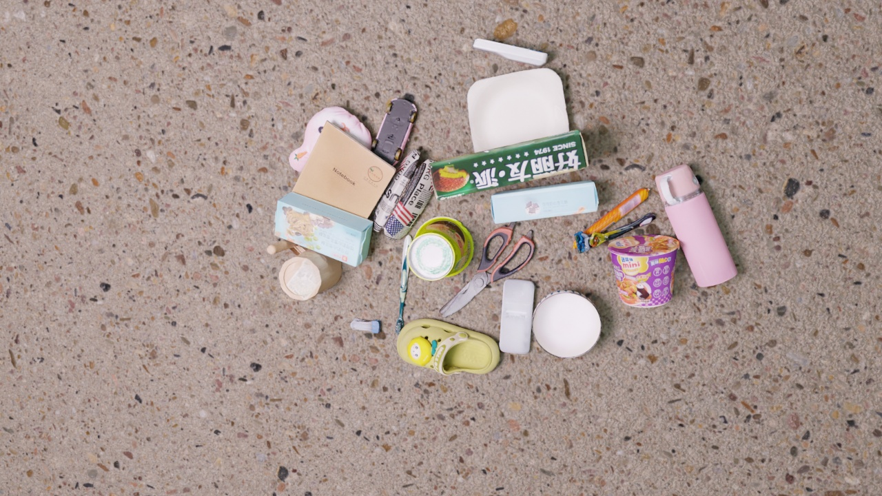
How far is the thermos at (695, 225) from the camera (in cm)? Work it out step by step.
Edge pixels: (670, 169), (720, 284)
Physical size parallel to the image plane ≈ 20.3 cm
Size in pixels = √((720 − 670)² + (284 − 169)²) = 125 px
Focal length ≈ 630 px
Distance = focal length × physical size ÷ size in pixels = 630 × 20.3 ÷ 125 = 102.3 cm
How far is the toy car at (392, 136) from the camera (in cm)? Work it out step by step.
Edge pixels: (405, 98), (384, 160)
Physical size parallel to the image plane ≈ 11.5 cm
Size in pixels = √((405 − 384)² + (160 − 98)²) = 65 px
Distance = focal length × physical size ÷ size in pixels = 630 × 11.5 ÷ 65 = 111.5 cm
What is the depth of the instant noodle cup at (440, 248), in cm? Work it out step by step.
Edge pixels: (406, 250), (474, 250)
Physical size parallel to the image plane ≈ 11.6 cm
Size in pixels = 474 − 406 = 68 px
Distance = focal length × physical size ÷ size in pixels = 630 × 11.6 ÷ 68 = 107.5 cm
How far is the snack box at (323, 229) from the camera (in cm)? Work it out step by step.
Edge pixels: (275, 211), (369, 247)
Physical size parallel to the image plane ≈ 18.1 cm
Size in pixels = √((369 − 275)² + (247 − 211)²) = 101 px
Distance = focal length × physical size ÷ size in pixels = 630 × 18.1 ÷ 101 = 112.9 cm
